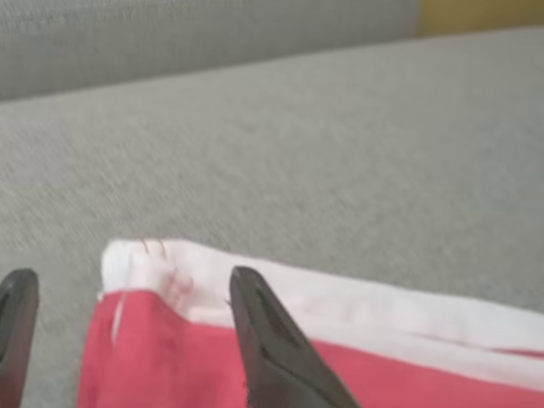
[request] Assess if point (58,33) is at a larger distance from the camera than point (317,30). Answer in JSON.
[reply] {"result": false}
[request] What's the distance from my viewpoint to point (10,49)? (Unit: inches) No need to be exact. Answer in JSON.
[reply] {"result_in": 11}
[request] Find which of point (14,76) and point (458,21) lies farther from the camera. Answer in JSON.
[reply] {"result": "point (458,21)"}
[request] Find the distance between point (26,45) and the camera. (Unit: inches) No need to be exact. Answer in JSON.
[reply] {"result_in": 11}
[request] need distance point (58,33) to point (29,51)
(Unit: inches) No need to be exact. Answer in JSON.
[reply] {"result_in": 1}
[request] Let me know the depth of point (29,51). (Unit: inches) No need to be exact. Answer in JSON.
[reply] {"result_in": 11}
